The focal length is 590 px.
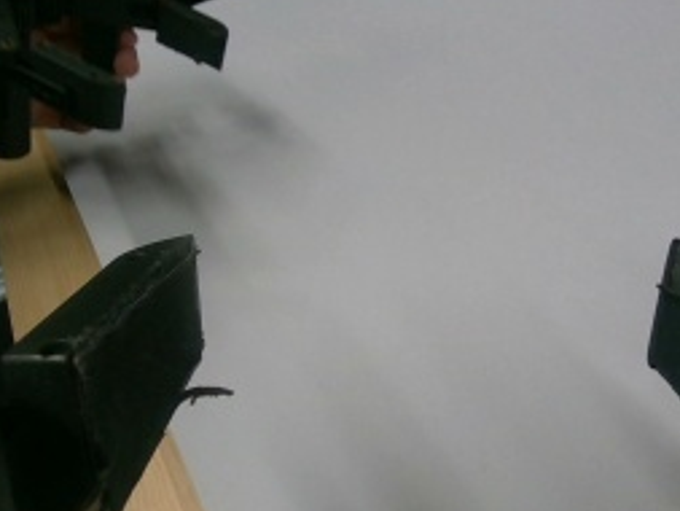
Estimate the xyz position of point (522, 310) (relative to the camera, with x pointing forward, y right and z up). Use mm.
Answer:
(245, 78, -23)

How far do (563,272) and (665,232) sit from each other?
53 mm

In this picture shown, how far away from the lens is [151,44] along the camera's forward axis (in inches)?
19.98

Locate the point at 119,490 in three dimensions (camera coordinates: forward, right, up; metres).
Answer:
(0.072, -0.026, -0.028)

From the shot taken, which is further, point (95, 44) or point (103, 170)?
point (103, 170)

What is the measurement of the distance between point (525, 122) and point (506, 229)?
0.304 feet

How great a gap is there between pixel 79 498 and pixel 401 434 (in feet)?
0.53

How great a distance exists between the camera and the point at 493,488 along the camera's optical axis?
197 mm

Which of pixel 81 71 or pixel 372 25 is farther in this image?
pixel 372 25

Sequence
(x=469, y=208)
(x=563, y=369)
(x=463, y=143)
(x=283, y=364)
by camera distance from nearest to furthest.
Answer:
1. (x=563, y=369)
2. (x=283, y=364)
3. (x=469, y=208)
4. (x=463, y=143)

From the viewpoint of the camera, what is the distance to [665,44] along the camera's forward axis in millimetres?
372

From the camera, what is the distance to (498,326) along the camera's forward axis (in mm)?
242

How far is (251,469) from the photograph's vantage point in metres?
0.22

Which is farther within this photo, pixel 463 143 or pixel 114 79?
pixel 463 143

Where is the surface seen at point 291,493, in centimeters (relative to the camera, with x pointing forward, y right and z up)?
(20.9, -1.7, -8.4)

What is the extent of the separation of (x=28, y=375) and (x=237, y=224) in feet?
0.85

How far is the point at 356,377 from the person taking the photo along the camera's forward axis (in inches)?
9.35

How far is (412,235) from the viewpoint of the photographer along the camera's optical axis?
0.29m

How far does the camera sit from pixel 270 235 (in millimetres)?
308

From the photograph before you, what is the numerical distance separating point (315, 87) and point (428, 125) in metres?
0.10

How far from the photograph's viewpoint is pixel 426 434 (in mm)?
215

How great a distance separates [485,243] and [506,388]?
79 millimetres

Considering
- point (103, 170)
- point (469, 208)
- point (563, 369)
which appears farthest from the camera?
point (103, 170)
